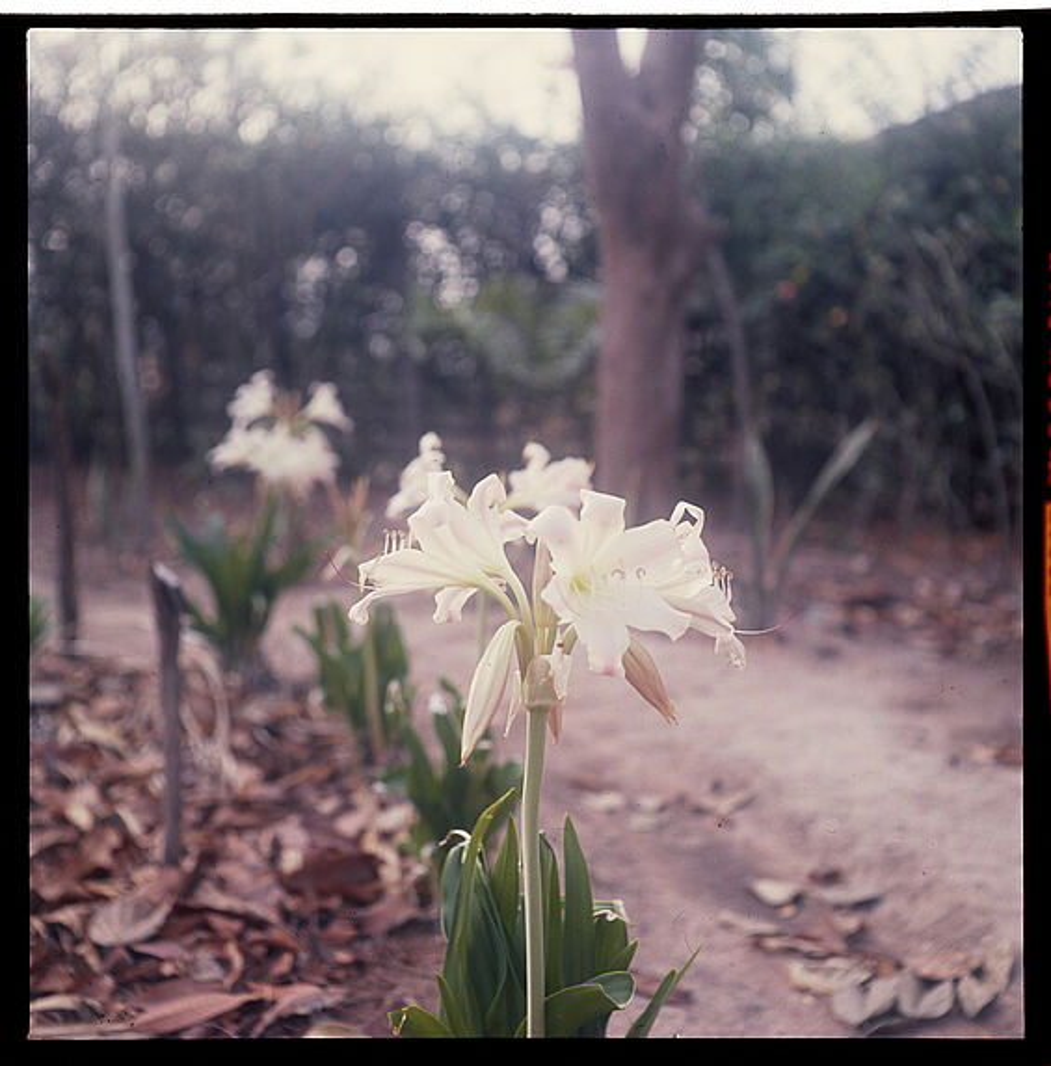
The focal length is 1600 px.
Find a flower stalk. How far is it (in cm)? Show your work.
Pixel: (551, 611)
Opposite edges: (540, 454), (540, 1035)
Size in pixels = 1035 - 454 = 581 px
Actual size: about 50.7 cm
Distance from the camera = focal length * actual size / size in pixels = 1600 * 50.7 / 581 = 139.6 cm
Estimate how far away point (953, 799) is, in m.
1.999
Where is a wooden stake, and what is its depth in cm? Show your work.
Pixel: (168, 700)
Opposite edges: (164, 566), (172, 864)
Size in pixels = sqrt((172 - 164)^2 + (864 - 566)^2) = 298 px
Actual size: about 35.5 cm
Distance from the camera = focal length * actual size / size in pixels = 1600 * 35.5 / 298 = 190.6 cm
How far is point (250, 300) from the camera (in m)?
2.776
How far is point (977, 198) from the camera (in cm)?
244.9
